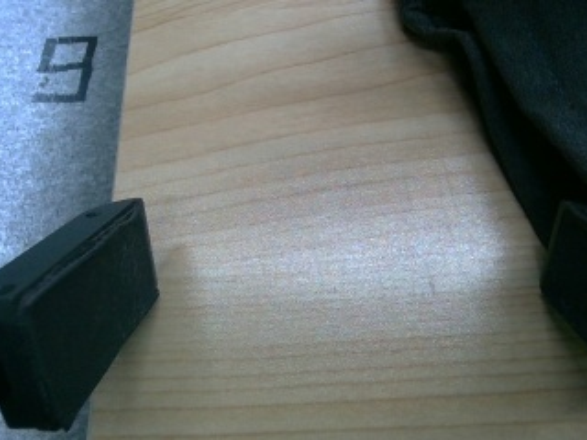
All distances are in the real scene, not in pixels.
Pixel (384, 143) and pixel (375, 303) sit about 4.6 centimeters from each other.
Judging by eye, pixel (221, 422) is 8.9 centimeters from the camera.
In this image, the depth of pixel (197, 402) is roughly 9.1 centimeters.
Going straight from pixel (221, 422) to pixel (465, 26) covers 12.9 centimeters.
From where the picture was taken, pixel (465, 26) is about 11.9 centimeters away.
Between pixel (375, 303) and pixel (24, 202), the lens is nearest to pixel (375, 303).
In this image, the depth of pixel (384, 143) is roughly 11.2 centimeters.
